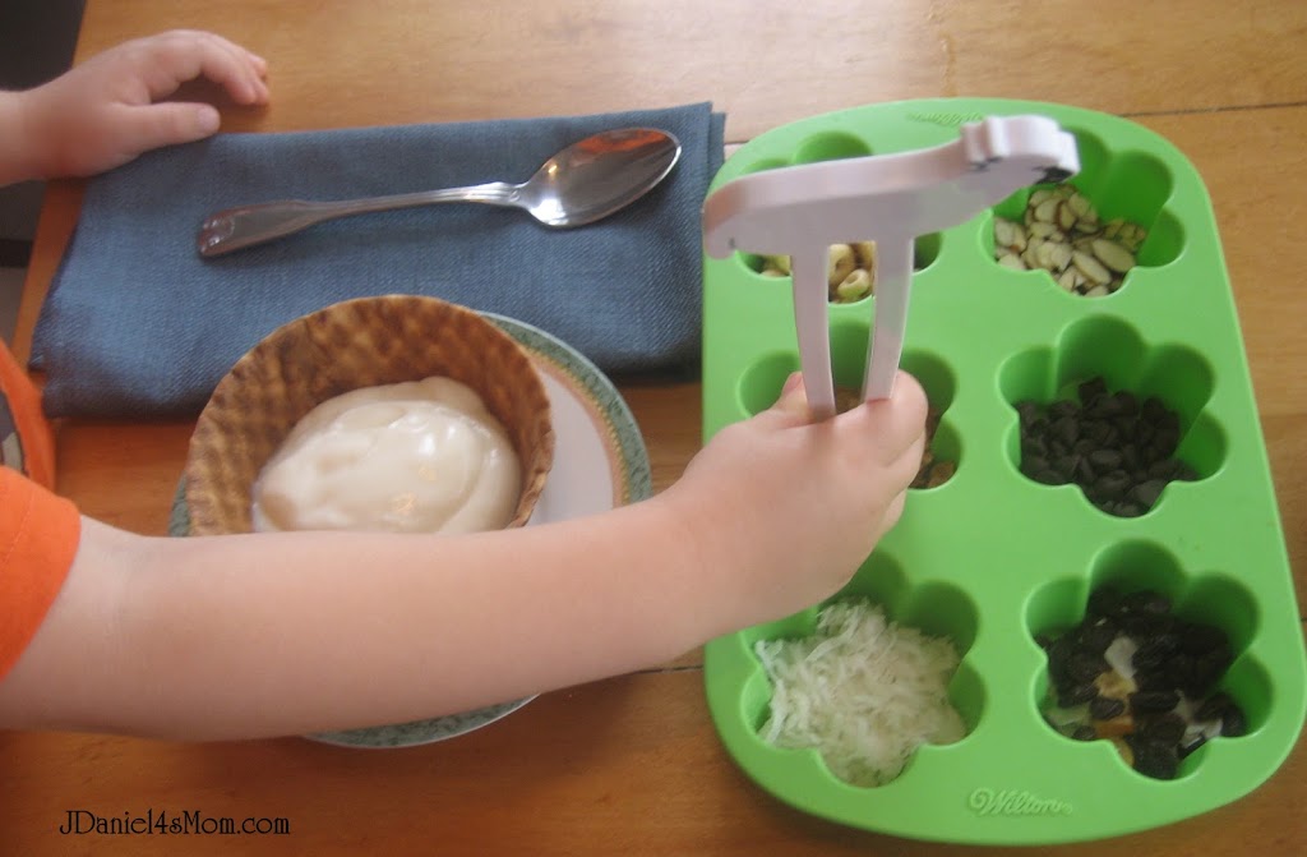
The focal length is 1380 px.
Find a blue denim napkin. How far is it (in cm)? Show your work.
Position in the image: (461, 256)
Edges: (54, 286), (697, 213)
Size in pixels = √((697 - 54)² + (286 - 213)²) = 647 px
Physical size ≈ 26.3 cm
Depth = focal length × physical size / size in pixels = 1380 × 26.3 / 647 = 56.1 cm
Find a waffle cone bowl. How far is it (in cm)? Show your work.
Position in the image: (346, 368)
Edges: (195, 431), (527, 358)
Size in pixels = √((527 - 195)² + (431 - 358)²) = 340 px
Physical size ≈ 11.9 cm
Depth = focal length × physical size / size in pixels = 1380 × 11.9 / 340 = 48.3 cm
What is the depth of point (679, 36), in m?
0.611
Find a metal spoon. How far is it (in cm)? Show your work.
Position in the image: (541, 196)
Edges: (201, 234), (674, 164)
Size in pixels = √((674 - 201)² + (234 - 164)²) = 478 px
Physical size ≈ 19.7 cm
Depth = focal length × physical size / size in pixels = 1380 × 19.7 / 478 = 56.9 cm
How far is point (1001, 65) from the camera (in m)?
0.581
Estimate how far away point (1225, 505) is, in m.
0.468
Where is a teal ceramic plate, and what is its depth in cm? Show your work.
Position in the image: (568, 493)
Edges: (361, 745), (612, 383)
Size in pixels = √((612 - 361)² + (745 - 383)²) = 441 px
Physical size ≈ 15.8 cm
Depth = focal length × physical size / size in pixels = 1380 × 15.8 / 441 = 49.4 cm
